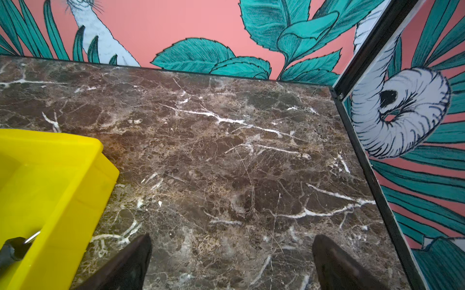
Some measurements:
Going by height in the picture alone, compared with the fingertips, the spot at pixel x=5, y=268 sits lower.
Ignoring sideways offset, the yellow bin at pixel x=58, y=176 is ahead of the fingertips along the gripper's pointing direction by 5 in.
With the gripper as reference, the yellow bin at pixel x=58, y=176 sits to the left.
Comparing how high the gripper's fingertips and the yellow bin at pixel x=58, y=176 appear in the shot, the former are lower.
